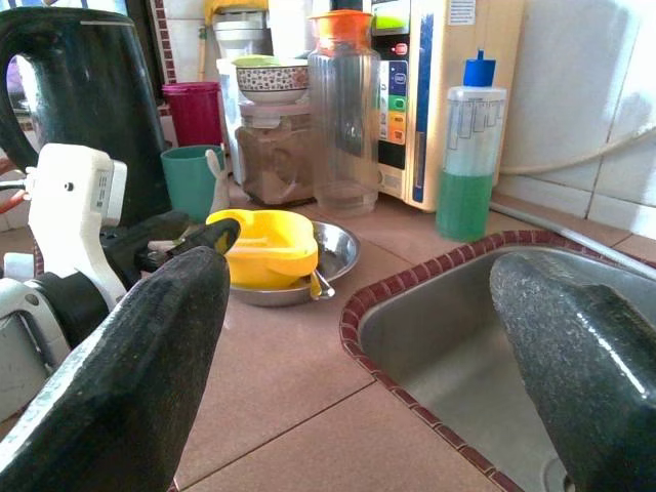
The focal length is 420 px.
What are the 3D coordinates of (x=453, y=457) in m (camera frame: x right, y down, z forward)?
(0.071, 0.124, 0.236)

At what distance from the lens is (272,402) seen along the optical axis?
27.8 cm

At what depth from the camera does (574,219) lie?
1.741ft

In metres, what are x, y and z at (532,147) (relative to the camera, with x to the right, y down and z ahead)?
(0.281, -0.131, 0.566)

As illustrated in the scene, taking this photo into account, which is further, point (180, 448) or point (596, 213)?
point (596, 213)

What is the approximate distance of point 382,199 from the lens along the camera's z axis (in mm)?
613

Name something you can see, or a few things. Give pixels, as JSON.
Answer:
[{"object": "bowl", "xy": [264, 246]}]

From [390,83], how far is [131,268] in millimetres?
389

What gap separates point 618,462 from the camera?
2.45 inches

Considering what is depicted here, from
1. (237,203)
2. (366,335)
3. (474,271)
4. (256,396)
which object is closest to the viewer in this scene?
(256,396)

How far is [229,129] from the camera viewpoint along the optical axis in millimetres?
674

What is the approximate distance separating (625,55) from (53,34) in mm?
627

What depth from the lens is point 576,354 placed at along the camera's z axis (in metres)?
0.070

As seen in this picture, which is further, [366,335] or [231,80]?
[231,80]

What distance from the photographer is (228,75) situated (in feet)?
2.040

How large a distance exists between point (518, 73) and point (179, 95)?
1.871 ft

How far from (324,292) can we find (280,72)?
31.7 centimetres

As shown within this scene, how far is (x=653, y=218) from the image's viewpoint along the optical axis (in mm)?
472
